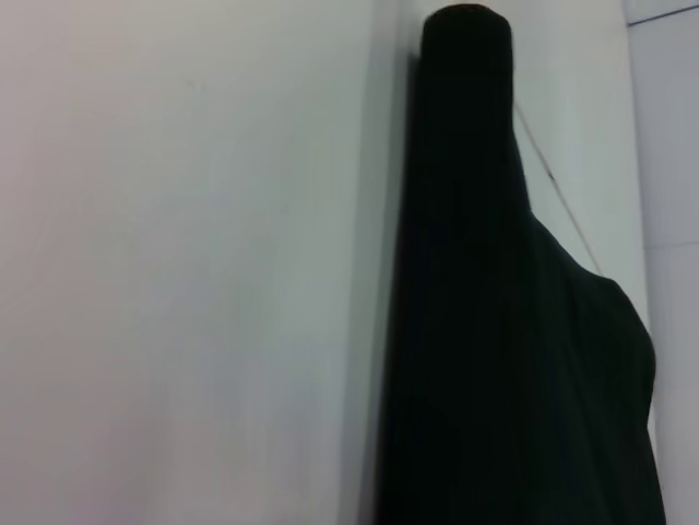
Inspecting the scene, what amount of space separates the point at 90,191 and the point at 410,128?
16.6 centimetres

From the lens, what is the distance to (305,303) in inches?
7.59

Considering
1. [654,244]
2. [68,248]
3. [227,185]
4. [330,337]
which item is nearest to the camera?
[68,248]

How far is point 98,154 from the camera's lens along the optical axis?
5.35 inches

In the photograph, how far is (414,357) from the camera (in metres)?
0.230

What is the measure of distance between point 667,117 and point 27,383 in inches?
40.08

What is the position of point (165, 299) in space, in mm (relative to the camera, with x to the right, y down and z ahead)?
(-39, 7, 146)

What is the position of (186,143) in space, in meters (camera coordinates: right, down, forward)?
(-0.037, -0.029, 0.158)

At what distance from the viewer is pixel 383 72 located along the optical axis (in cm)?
26.0

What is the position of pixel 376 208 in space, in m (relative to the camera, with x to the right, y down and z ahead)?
(0.012, -0.021, 0.239)

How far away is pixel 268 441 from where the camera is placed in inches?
6.72

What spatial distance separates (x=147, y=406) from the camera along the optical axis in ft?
0.453

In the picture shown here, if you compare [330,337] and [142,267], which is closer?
[142,267]

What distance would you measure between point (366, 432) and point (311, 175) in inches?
3.29

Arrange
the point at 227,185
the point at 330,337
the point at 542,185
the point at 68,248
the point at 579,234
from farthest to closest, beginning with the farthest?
the point at 579,234 → the point at 542,185 → the point at 330,337 → the point at 227,185 → the point at 68,248

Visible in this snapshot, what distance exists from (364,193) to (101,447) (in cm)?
13.2

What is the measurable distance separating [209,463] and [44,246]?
0.061m

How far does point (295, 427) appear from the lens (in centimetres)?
18.2

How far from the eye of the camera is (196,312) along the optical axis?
6.06 inches

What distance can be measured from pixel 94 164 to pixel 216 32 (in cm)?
5.8

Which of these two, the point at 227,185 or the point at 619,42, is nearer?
the point at 227,185

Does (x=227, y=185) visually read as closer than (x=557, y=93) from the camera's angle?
Yes

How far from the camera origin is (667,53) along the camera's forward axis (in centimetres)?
99.6
